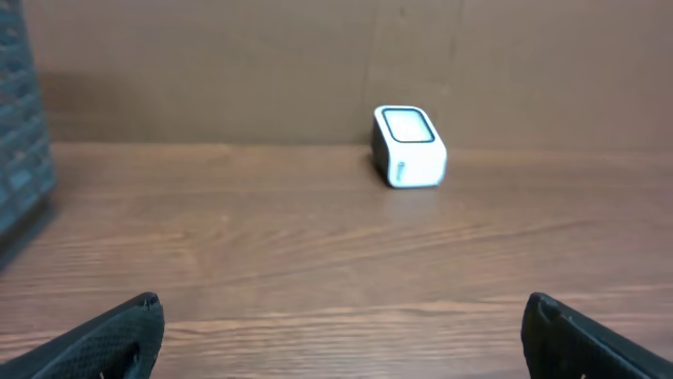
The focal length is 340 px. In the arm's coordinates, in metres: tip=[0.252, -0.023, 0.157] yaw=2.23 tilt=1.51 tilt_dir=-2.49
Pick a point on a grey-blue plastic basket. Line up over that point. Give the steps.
Grey-blue plastic basket: at (26, 164)
Going straight down, the gripper lands: below the image
Error right in the image ≈ -0.290 m
Error up in the image ≈ 0.226 m
Image right, in the arm's axes = (cos(yaw), sin(yaw)) = (cos(2.23), sin(2.23)) = (-0.612, 0.790)
Image up, in the arm's axes = (-sin(yaw), cos(yaw)) = (-0.790, -0.612)
Move = error right * image right + error up * image up = -0.290 * (-0.612, 0.790) + 0.226 * (-0.790, -0.612) = (-0.001, -0.367) m
New position = tip + move = (0.252, -0.023) + (-0.001, -0.367) = (0.251, -0.390) m
Length of the move = sqrt((-0.001)^2 + (-0.367)^2) = 0.367 m
Lined up before moving (within 0.02 m)? 0.367 >= 0.02, so no
